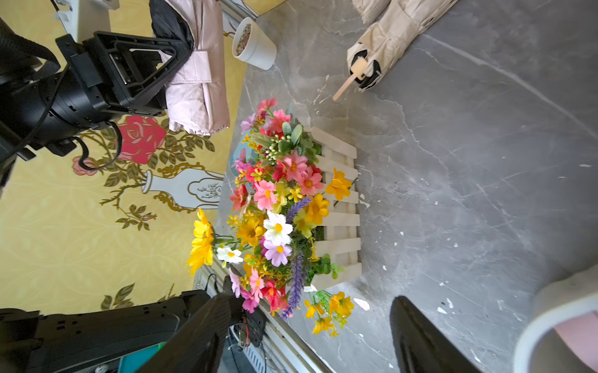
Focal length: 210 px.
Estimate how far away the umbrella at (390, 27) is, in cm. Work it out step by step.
True span ≈ 5.5 cm
Edges: (380, 18), (408, 45)
Apparent span = √((408 - 380)² + (45 - 18)²) = 39 px
Distance from the camera = focal length × true span / apparent span = 210 × 5.5 / 39 = 29.6 cm
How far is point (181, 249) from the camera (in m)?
0.657
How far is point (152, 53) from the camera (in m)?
0.245
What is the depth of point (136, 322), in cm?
35.2
